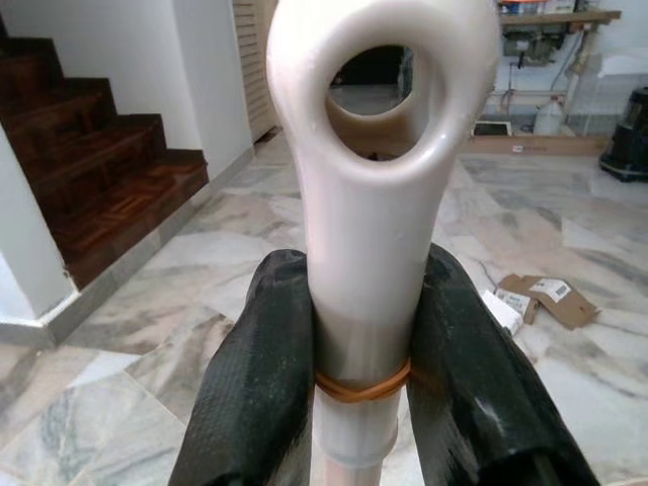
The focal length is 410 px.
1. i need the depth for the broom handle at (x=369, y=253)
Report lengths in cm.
6.4 cm
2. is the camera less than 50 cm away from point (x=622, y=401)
no
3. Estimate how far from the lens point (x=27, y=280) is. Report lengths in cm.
114.9 cm
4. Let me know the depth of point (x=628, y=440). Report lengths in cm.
85.0 cm
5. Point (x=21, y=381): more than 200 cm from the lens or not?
no
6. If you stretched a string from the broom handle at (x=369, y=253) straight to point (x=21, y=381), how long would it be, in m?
1.388 m
